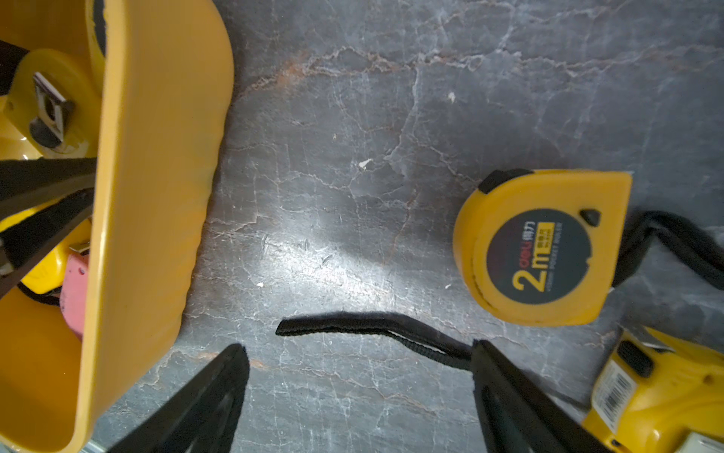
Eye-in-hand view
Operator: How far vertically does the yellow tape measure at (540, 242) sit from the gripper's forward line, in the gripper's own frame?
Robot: Up 3.9 cm.
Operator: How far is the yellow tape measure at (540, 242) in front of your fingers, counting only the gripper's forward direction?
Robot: 1.9 cm.
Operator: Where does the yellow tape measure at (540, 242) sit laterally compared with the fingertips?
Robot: Right 6.8 cm.
